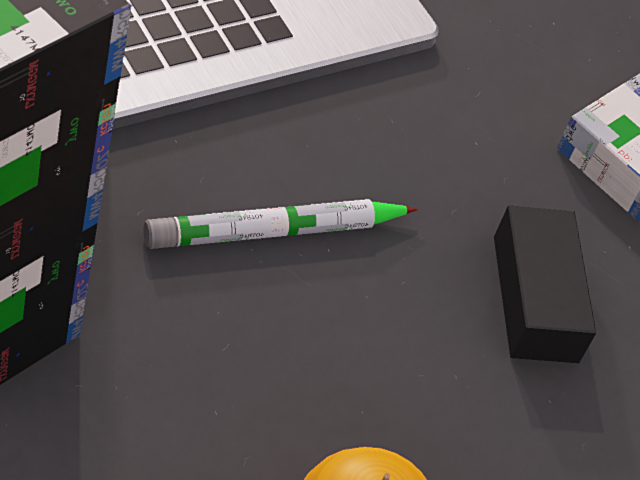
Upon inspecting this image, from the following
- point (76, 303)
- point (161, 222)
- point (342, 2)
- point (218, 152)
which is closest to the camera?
point (76, 303)

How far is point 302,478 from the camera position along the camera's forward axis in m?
0.746

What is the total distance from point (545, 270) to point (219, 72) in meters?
0.199

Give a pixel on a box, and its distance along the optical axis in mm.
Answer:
[543,285], 806 mm

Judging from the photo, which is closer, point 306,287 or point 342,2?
point 306,287

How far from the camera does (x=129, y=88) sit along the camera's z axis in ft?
2.795

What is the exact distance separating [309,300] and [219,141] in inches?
4.13

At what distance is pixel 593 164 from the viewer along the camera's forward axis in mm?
887

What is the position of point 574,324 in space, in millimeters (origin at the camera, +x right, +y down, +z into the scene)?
(120, 40, 795)

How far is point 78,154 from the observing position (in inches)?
25.71

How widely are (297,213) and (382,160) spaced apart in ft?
0.241

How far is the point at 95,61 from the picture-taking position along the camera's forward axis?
0.615 meters

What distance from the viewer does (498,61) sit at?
3.071 feet

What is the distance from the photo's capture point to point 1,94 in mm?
585

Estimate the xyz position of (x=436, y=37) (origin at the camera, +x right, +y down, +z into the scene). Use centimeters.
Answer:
(6.4, -11.1, 92.6)

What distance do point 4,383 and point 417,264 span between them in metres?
0.214

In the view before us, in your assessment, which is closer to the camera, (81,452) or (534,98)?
(81,452)

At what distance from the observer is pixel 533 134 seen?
906mm
